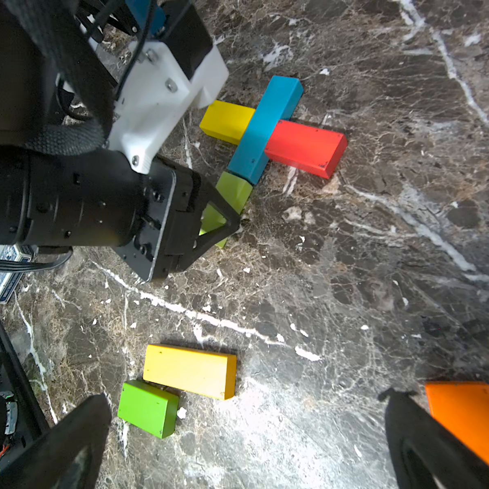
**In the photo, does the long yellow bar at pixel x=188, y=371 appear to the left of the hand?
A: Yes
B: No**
A: Yes

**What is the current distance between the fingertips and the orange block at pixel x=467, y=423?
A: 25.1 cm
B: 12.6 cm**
B: 12.6 cm

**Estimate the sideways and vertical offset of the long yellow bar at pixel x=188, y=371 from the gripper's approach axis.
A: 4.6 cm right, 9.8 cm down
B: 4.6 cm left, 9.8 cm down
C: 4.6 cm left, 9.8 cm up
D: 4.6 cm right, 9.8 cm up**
B: 4.6 cm left, 9.8 cm down

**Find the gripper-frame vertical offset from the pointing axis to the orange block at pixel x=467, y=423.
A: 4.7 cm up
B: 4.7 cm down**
B: 4.7 cm down

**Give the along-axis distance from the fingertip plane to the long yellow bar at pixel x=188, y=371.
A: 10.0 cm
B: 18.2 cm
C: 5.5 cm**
A: 10.0 cm

